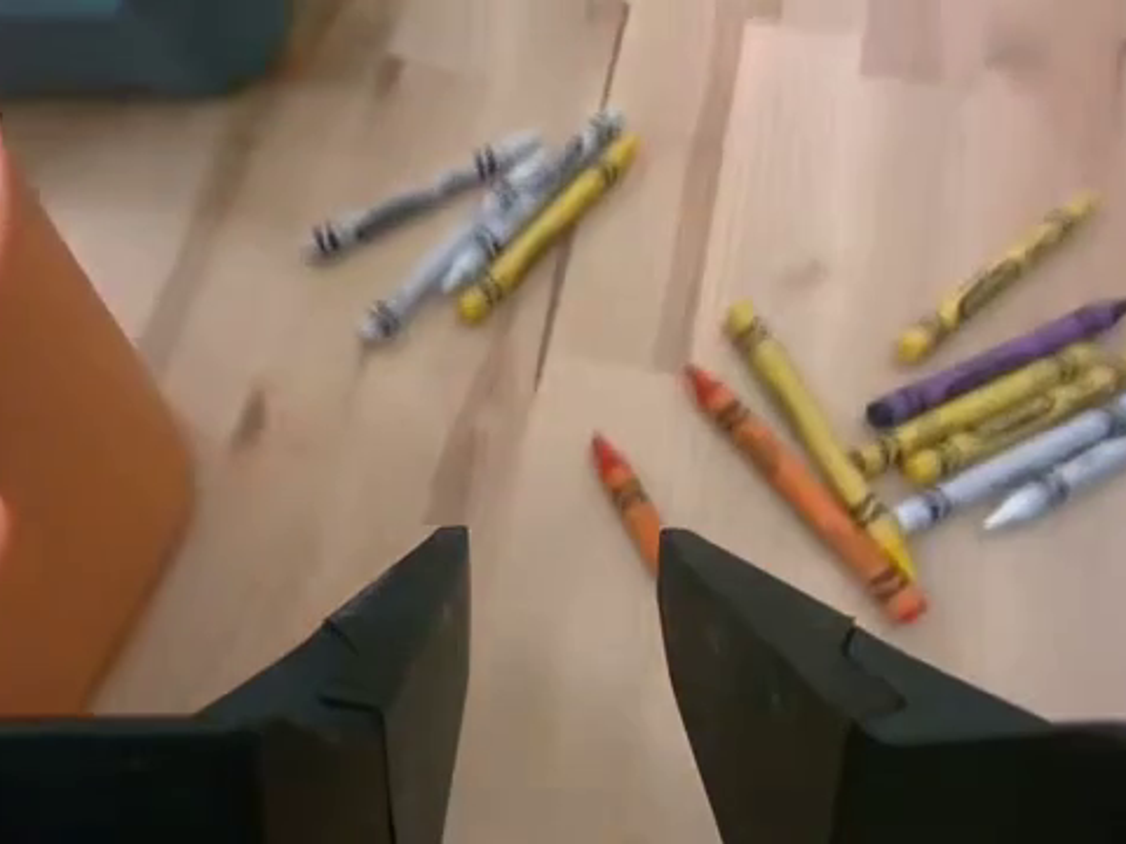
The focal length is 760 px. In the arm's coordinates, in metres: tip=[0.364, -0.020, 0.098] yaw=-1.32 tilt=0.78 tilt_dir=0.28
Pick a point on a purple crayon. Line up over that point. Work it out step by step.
Purple crayon: at (1091, 320)
Where the gripper would land: (549, 662)
Gap right in the picture ≈ 0.165 m
Gap up in the picture ≈ 0.096 m
Picture right, in the arm's axes = (cos(yaw), sin(yaw)) = (cos(-1.32), sin(-1.32)) = (0.248, -0.969)
Picture up, in the arm's axes = (-sin(yaw), cos(yaw)) = (0.969, 0.248)
Move = gap right × picture right + gap up × picture up = 0.165 × (0.248, -0.969) + 0.096 × (0.969, 0.248) = (0.134, -0.136) m
Target = tip + move = (0.364, -0.020) + (0.134, -0.136) = (0.498, -0.156) m
Length of the move = √(0.134² + (-0.136)²) = 0.191 m
Lined up to begin with (within 0.02 m)? 0.191 ≥ 0.02, so no
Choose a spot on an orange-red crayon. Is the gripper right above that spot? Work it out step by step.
Orange-red crayon: at (779, 465)
Where the gripper would land: (549, 662)
Gap right in the picture ≈ 0.066 m
Gap up in the picture ≈ 0.052 m
Picture right, in the arm's axes = (cos(yaw), sin(yaw)) = (cos(-1.32), sin(-1.32)) = (0.248, -0.969)
Picture up, in the arm's axes = (-sin(yaw), cos(yaw)) = (0.969, 0.248)
Move = gap right × picture right + gap up × picture up = 0.066 × (0.248, -0.969) + 0.052 × (0.969, 0.248) = (0.067, -0.051) m
Target = tip + move = (0.364, -0.020) + (0.067, -0.051) = (0.431, -0.071) m
Length of the move = √(0.067² + (-0.051)²) = 0.084 m
Lined up (within 0.02 m)? 0.084 ≥ 0.02, so no
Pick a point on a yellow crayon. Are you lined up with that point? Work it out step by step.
Yellow crayon: at (763, 352)
Where the gripper would land: (549, 662)
Gap right in the picture ≈ 0.066 m
Gap up in the picture ≈ 0.087 m
Picture right, in the arm's axes = (cos(yaw), sin(yaw)) = (cos(-1.32), sin(-1.32)) = (0.248, -0.969)
Picture up, in the arm's axes = (-sin(yaw), cos(yaw)) = (0.969, 0.248)
Move = gap right × picture right + gap up × picture up = 0.066 × (0.248, -0.969) + 0.087 × (0.969, 0.248) = (0.101, -0.042) m
Target = tip + move = (0.364, -0.020) + (0.101, -0.042) = (0.465, -0.062) m
Length of the move = √(0.101² + (-0.042)²) = 0.109 m
Lined up (within 0.02 m)? 0.109 ≥ 0.02, so no
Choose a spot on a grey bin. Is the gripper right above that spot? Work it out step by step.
Grey bin: at (34, 48)
Where the gripper would land: (549, 662)
Gap right in the picture ≈ -0.171 m
Gap up in the picture ≈ 0.196 m
Picture right, in the arm's axes = (cos(yaw), sin(yaw)) = (cos(-1.32), sin(-1.32)) = (0.248, -0.969)
Picture up, in the arm's axes = (-sin(yaw), cos(yaw)) = (0.969, 0.248)
Move = gap right × picture right + gap up × picture up = -0.171 × (0.248, -0.969) + 0.196 × (0.969, 0.248) = (0.148, 0.214) m
Target = tip + move = (0.364, -0.020) + (0.148, 0.214) = (0.512, 0.194) m
Length of the move = √(0.148² + 0.214²) = 0.260 m
Lined up (within 0.02 m)? 0.260 ≥ 0.02, so no
